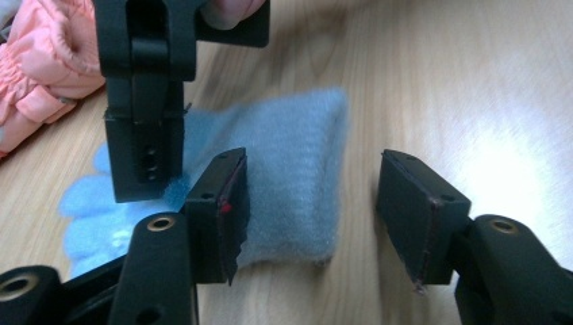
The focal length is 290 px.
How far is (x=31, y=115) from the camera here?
0.18m

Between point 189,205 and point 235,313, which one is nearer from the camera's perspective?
point 189,205

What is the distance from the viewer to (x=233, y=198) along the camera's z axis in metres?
0.08

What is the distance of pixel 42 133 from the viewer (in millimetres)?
205

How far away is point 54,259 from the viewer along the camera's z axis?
148 mm

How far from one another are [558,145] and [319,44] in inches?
4.34

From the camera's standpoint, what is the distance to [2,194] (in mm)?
188

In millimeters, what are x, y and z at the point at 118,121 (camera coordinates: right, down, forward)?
(-56, -14, 97)

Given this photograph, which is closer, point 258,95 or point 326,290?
point 326,290

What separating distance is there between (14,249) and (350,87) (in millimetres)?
200

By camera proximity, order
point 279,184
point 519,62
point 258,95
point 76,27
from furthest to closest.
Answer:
point 76,27
point 258,95
point 519,62
point 279,184

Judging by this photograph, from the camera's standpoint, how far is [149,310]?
47 mm

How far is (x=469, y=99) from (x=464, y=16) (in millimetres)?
47

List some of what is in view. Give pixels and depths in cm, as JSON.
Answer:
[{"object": "counter", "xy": [461, 88], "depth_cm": 11.8}]

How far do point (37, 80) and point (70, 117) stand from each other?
34mm

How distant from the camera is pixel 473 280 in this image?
0.203ft

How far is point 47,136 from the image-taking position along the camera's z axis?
7.95 inches

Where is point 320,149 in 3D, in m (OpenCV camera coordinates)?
(0.012, -0.005, 0.100)
